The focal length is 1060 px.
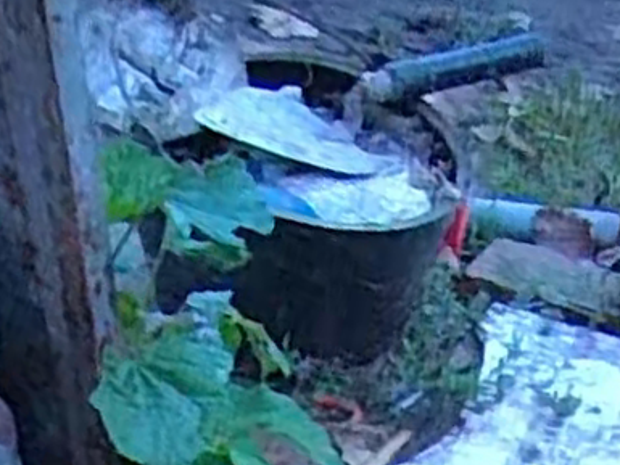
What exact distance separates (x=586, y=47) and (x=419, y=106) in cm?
89.7

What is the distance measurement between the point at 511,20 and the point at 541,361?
3.507 feet

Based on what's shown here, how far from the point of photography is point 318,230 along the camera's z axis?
776 mm

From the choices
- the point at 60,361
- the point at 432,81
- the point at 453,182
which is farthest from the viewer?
the point at 432,81

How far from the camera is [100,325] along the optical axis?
0.504 metres

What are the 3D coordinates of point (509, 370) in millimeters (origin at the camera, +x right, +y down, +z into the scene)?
(159, 110, 834)

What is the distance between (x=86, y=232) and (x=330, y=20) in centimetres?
145.0

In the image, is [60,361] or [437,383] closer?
[60,361]

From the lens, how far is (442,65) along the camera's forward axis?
0.918 meters

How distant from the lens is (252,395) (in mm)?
656

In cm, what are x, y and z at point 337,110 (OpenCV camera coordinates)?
(2.6, -10.9, 95.9)

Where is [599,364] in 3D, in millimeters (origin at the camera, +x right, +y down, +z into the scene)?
(243, 111, 871)

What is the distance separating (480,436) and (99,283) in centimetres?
40.3

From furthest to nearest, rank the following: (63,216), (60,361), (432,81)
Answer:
1. (432,81)
2. (60,361)
3. (63,216)

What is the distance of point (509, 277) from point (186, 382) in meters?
0.530

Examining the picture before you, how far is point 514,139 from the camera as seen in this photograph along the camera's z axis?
1.300 meters

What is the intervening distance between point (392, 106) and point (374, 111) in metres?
0.016

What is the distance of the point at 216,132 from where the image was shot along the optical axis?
819 millimetres

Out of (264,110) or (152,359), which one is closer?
(152,359)

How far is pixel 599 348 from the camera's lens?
89.7cm

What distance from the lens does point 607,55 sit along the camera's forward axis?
1.686 metres

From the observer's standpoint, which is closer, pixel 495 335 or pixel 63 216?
pixel 63 216

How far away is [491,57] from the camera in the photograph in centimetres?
92.5
